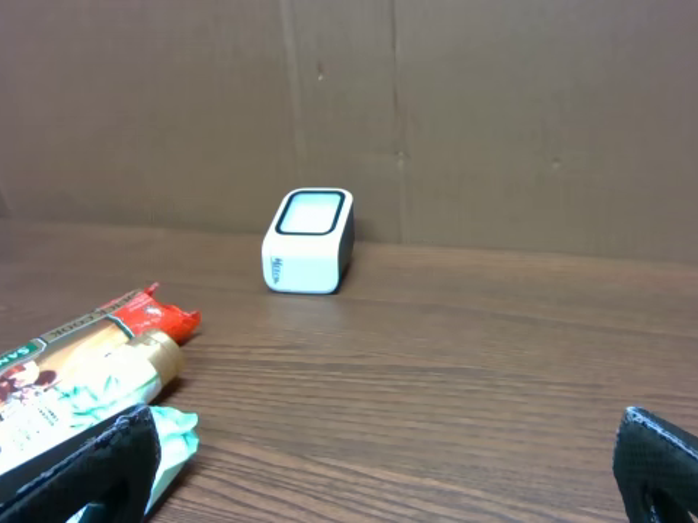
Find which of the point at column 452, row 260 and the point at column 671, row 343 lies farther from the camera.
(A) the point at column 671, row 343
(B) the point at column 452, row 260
(B)
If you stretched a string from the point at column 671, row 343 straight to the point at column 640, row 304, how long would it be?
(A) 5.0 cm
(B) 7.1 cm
(B)
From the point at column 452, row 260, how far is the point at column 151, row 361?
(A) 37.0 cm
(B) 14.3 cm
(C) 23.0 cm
(A)
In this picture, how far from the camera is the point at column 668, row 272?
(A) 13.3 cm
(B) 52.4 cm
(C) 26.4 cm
(B)
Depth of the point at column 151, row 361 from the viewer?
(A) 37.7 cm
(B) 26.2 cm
(A)
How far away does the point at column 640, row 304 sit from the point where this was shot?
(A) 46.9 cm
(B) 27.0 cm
(A)
